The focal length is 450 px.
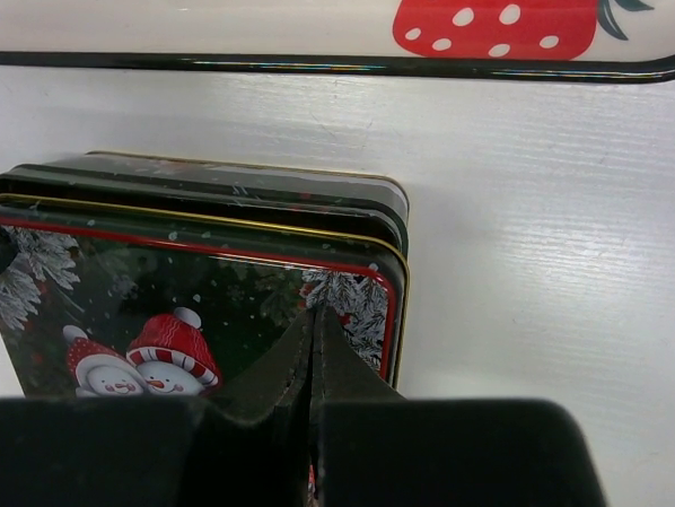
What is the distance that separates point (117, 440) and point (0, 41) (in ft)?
0.813

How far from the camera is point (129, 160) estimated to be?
207mm

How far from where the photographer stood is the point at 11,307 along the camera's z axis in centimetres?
17.2

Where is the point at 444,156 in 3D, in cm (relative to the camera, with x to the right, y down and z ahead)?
(4.5, -4.1, 18.9)

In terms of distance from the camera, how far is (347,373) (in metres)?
0.089

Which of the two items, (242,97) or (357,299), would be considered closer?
(357,299)

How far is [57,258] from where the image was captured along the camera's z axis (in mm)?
158

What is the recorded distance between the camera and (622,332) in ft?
0.656

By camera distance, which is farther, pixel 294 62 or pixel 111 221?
pixel 294 62

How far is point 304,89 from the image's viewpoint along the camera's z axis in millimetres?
190

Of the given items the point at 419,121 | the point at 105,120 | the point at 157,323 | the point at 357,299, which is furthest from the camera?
the point at 105,120

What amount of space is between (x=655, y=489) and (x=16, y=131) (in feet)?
1.223

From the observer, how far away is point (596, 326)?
7.92 inches

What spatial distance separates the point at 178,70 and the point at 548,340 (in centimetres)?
20.2

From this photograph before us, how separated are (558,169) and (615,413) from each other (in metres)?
0.125

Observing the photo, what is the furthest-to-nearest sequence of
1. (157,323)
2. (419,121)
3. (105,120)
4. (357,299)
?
(105,120), (419,121), (157,323), (357,299)

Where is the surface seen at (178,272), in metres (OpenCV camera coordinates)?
(-0.054, 0.007, 0.150)

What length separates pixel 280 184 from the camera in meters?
0.176

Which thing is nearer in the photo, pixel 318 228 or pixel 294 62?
pixel 318 228

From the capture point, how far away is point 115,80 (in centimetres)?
20.4

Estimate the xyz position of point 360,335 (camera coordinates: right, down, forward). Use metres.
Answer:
(0.008, 0.027, 0.147)

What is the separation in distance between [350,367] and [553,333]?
5.95 inches

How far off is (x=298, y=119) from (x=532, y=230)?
0.112 m
